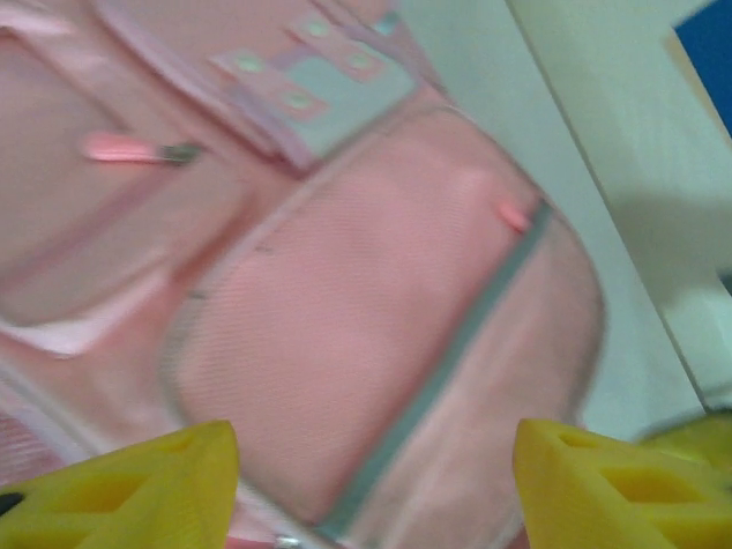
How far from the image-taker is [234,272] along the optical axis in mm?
166

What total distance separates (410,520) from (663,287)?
56.8 centimetres

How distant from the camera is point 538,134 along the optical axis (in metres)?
0.528

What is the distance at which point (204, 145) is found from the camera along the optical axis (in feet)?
0.665

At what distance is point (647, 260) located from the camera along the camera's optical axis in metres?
0.591

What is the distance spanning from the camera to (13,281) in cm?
15.2

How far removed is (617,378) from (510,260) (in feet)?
1.042

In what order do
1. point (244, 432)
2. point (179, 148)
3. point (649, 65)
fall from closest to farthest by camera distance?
point (244, 432) < point (179, 148) < point (649, 65)

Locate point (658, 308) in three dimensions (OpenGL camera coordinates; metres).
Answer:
(0.388, -0.044, -0.595)

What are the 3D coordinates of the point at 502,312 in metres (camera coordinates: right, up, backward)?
(0.062, -0.017, -0.207)

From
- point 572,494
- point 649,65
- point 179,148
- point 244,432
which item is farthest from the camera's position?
point 649,65

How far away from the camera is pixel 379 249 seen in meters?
0.200

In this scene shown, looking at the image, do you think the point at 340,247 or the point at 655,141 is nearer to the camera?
the point at 340,247

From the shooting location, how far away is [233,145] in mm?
212

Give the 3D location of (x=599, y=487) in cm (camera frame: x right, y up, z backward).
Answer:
(3.3, -3.0, -6.4)

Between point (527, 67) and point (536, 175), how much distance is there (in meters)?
0.168

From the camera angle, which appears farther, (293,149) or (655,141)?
(655,141)

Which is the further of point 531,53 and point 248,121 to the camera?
point 531,53

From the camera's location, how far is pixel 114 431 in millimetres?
153

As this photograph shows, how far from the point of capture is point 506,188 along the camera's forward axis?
24.4cm

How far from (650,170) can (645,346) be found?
22.3 cm

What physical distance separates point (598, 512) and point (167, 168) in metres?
0.191

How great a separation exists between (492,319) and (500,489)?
0.069 metres
